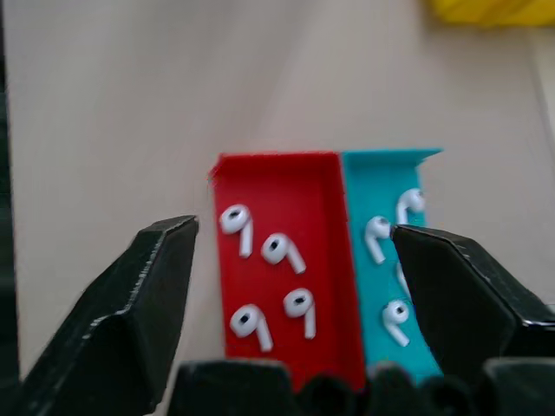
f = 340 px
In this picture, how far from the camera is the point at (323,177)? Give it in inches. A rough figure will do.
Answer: 8 in
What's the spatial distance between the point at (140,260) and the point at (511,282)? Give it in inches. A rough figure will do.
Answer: 3 in
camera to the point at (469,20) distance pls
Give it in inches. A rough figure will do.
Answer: 10 in
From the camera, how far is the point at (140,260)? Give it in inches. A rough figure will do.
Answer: 3 in
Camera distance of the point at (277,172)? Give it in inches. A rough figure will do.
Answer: 8 in
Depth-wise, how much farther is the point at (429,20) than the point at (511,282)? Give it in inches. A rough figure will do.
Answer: 7 in
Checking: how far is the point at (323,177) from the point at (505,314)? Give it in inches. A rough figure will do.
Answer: 6 in
